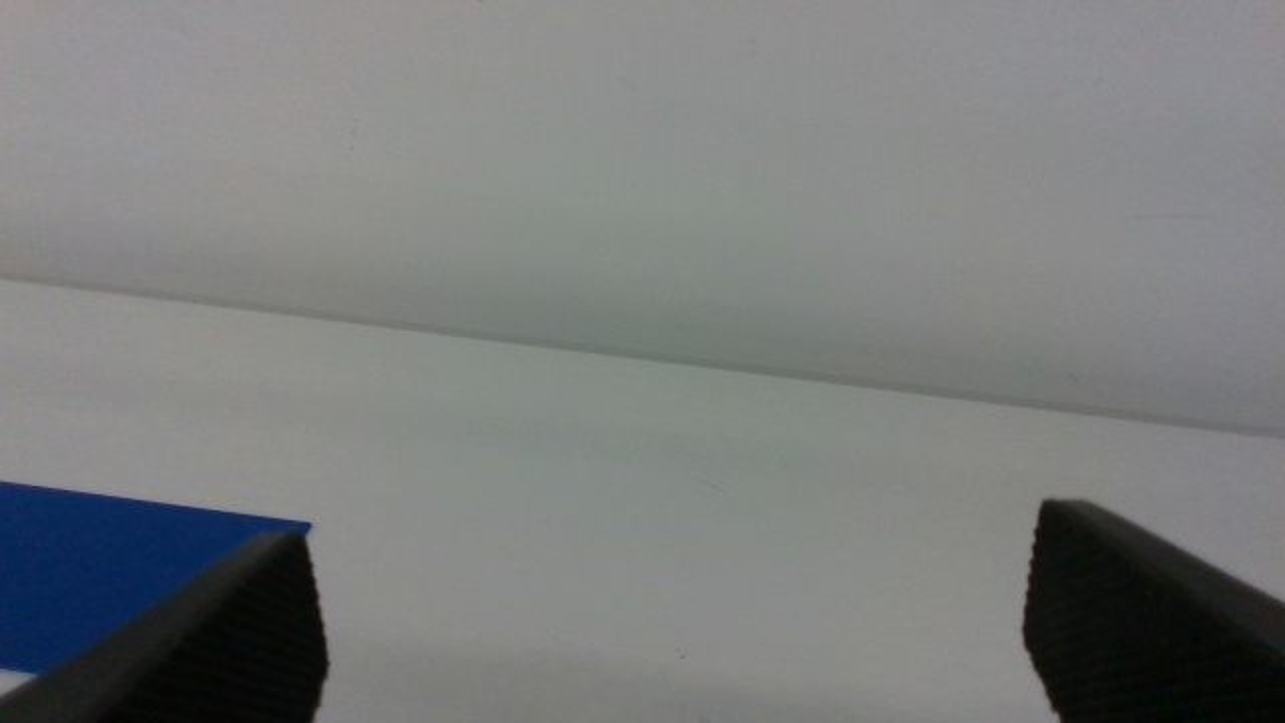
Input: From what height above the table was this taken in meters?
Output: 0.280 m
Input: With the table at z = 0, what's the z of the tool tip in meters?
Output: 0.199 m
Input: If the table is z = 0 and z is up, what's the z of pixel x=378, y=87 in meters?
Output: 0.146 m
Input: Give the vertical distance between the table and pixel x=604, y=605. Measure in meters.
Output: 0.000 m
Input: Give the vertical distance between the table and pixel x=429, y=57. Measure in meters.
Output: 0.171 m
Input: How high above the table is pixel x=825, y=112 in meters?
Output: 0.172 m
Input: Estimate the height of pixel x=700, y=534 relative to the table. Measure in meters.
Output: 0.000 m
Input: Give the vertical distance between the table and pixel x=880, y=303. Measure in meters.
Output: 0.043 m
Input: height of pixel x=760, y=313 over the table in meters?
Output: 0.022 m
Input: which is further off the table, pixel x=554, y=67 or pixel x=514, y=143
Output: Pixel x=554, y=67
